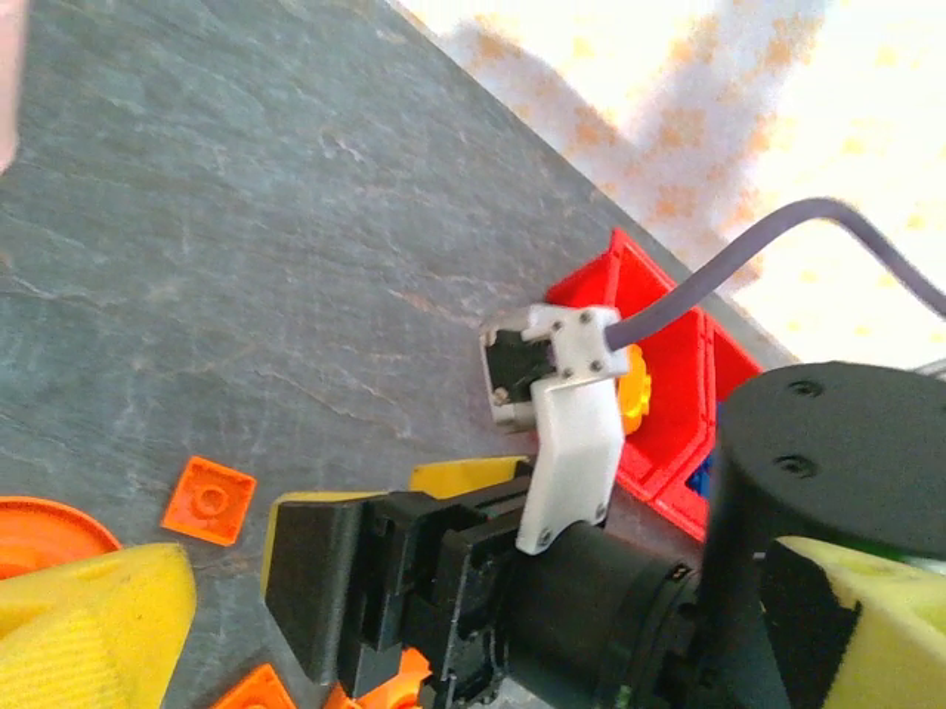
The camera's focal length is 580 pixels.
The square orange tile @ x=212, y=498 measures 3.2 centimetres across.
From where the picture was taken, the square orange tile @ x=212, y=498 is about 26.8 centimetres away.
